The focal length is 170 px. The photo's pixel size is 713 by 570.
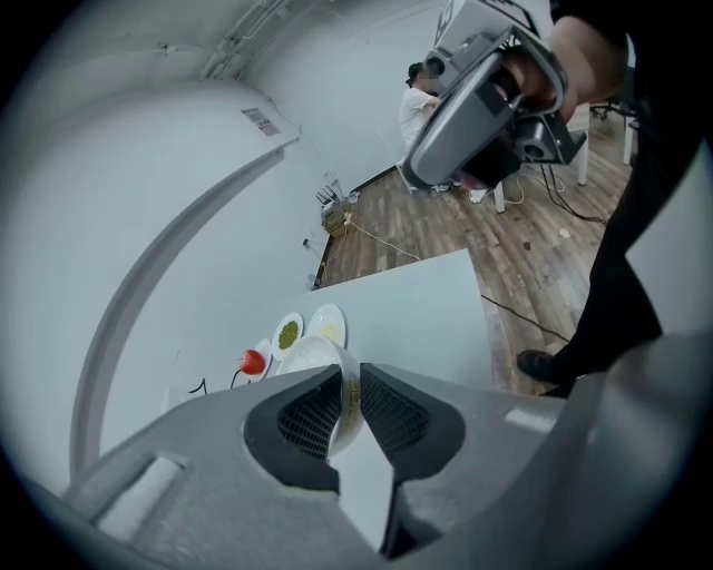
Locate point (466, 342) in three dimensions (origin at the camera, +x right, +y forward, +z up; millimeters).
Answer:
(165, 213, -88)

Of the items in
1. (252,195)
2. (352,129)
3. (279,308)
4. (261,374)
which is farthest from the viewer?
(352,129)

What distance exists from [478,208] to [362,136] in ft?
7.458

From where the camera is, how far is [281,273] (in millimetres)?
1613

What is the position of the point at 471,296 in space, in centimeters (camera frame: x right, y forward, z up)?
(19.1, 24.1, -2.3)

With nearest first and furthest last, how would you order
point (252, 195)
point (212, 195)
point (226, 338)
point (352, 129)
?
point (226, 338)
point (212, 195)
point (252, 195)
point (352, 129)

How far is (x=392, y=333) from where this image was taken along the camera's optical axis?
29.7 centimetres

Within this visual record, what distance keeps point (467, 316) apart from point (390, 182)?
9.416 feet

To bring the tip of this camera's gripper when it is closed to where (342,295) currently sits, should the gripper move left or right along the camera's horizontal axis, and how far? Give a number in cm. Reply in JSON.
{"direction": "left", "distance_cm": 3.8}

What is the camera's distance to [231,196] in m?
1.307

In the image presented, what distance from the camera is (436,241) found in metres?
1.330

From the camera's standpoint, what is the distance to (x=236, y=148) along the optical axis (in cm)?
126.5

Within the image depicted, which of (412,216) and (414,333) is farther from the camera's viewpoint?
(412,216)

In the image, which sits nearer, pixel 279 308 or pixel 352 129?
pixel 279 308

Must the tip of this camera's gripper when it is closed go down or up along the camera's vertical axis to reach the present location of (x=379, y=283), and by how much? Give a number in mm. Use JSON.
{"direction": "up", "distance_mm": 52}

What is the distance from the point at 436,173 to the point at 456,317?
0.751ft

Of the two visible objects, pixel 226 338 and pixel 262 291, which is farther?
pixel 262 291

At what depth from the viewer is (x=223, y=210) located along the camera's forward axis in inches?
48.22

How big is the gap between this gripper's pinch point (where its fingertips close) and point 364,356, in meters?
0.215

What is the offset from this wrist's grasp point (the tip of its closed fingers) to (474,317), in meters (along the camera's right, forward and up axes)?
(0.175, 0.112, -0.001)

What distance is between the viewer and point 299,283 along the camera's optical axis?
1.768 metres

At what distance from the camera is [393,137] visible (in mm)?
1517

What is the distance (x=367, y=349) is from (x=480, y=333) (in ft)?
0.652

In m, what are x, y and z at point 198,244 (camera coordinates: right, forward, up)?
(-1.195, 1.009, 0.295)

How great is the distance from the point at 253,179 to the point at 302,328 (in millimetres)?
1955

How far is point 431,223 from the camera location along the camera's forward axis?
1.467m

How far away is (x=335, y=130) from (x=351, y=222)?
170.8cm
